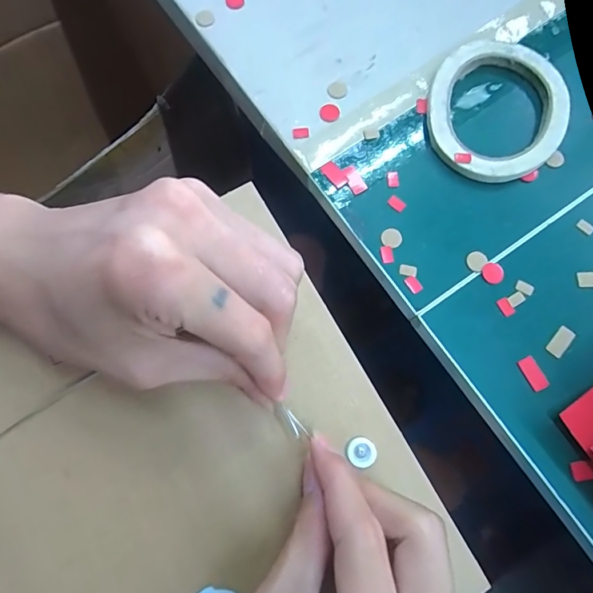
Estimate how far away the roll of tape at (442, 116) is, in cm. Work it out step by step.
Edge pixels: (426, 111), (570, 111)
Physical size ≈ 10.1 cm
Size in pixels = 570 - 426 = 144 px
Focal length ≈ 430 px
Depth = focal length · physical size / size in pixels = 430 · 10.1 / 144 = 30.2 cm
